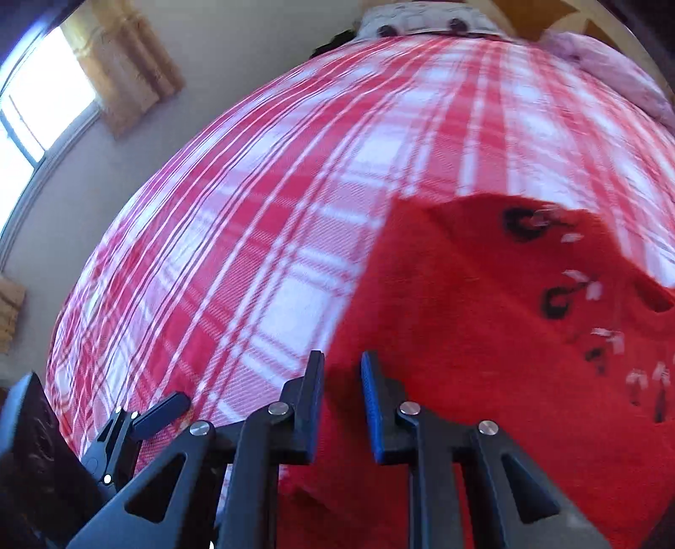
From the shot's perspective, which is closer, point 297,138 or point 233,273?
point 233,273

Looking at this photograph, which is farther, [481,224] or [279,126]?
[279,126]

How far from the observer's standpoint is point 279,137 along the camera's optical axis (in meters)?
0.292

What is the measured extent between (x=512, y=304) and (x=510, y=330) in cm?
1.6

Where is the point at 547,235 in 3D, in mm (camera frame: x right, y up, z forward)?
(129, 34, 121)

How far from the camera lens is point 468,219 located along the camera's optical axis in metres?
0.145

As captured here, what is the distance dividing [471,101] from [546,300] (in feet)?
0.948

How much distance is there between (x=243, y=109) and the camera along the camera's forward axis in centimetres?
41.3

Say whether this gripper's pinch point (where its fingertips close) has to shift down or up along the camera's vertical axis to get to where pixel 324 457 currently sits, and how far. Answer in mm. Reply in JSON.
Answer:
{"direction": "down", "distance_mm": 48}

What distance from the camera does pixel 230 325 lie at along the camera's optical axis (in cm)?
17.8

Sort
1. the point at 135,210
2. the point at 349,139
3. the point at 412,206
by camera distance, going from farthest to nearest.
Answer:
the point at 135,210, the point at 349,139, the point at 412,206

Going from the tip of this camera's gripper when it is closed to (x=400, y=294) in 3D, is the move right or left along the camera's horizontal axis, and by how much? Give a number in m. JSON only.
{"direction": "right", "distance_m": 0.031}

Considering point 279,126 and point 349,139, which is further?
point 279,126

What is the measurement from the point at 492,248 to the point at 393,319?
77 mm

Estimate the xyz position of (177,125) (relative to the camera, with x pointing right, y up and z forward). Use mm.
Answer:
(-812, 823, 900)

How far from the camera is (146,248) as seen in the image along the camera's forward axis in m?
0.266

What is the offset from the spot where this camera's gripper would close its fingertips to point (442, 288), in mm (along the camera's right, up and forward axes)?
(54, 38, 3)

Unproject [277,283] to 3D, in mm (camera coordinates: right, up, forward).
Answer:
(-45, 5, 182)

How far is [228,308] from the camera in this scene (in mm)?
186

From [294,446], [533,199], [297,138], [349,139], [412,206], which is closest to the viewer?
[294,446]

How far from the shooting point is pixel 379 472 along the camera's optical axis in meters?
0.102

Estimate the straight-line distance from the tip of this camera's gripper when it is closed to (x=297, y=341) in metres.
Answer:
0.040

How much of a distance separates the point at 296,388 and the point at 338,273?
0.306ft

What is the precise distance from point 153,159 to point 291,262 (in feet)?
4.226

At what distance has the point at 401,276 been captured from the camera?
0.140m

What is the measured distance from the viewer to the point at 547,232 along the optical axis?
0.394ft

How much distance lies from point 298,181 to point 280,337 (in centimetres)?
14.9
